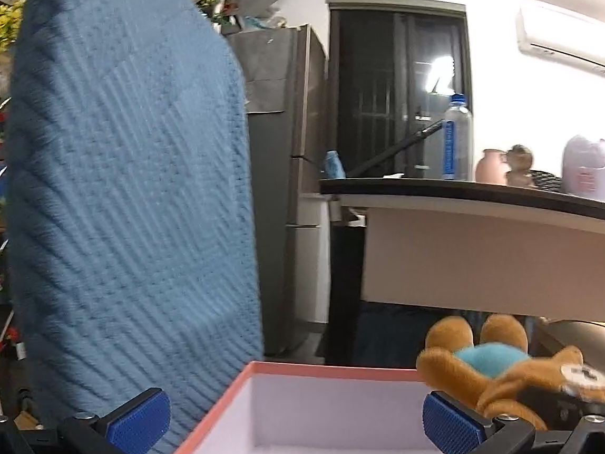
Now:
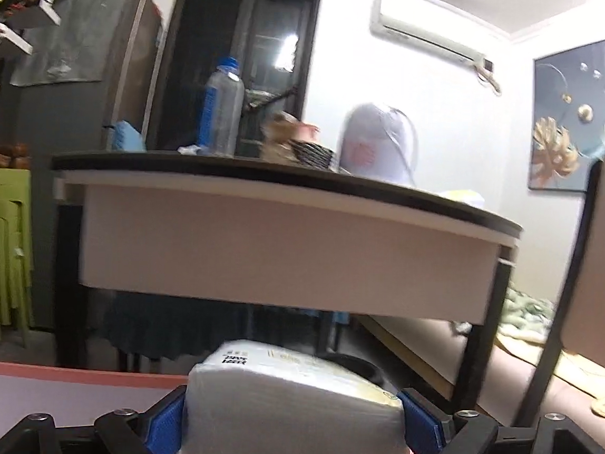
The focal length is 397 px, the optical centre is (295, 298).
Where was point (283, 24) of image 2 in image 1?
[437, 49]
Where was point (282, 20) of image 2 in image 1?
[435, 45]
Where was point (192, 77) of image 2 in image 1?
[358, 106]
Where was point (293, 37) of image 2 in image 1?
[449, 62]
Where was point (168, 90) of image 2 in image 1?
[340, 120]
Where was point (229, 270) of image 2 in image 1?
[497, 284]
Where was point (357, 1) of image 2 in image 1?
[500, 20]
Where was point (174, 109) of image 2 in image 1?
[349, 138]
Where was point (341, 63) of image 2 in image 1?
[499, 84]
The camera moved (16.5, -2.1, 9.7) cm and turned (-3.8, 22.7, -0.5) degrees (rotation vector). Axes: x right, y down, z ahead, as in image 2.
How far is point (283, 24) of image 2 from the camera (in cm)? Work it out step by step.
Match in image 1: (437, 49)
Lens distortion: too large to triangulate
Depth by eye ≈ 209.1 cm
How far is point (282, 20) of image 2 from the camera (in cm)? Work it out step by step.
Match in image 1: (435, 45)
Lens distortion: too large to triangulate
Depth by eye ≈ 208.0 cm
